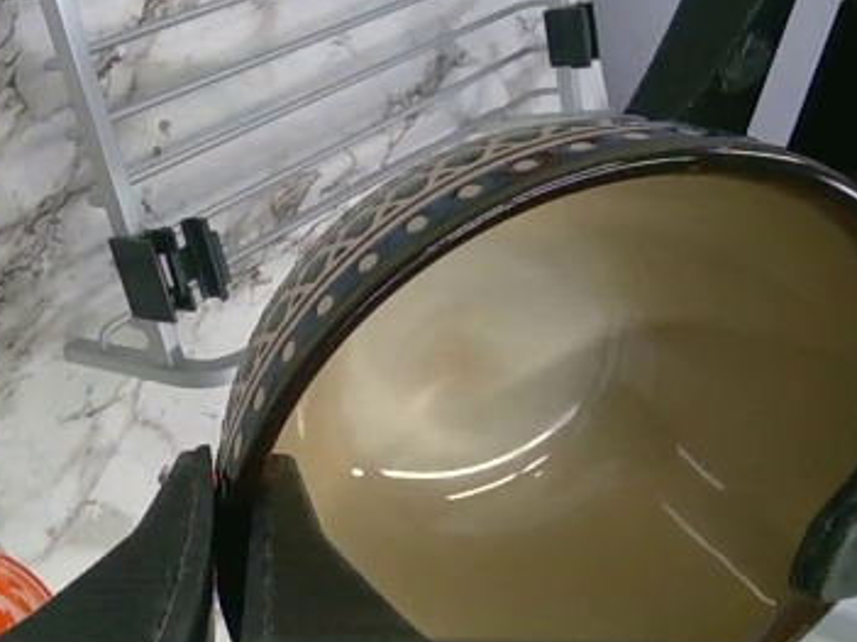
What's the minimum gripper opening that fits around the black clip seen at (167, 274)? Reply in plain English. About 3.6 centimetres, judging by the image.
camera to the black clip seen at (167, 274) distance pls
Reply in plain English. Approximately 32.4 centimetres.
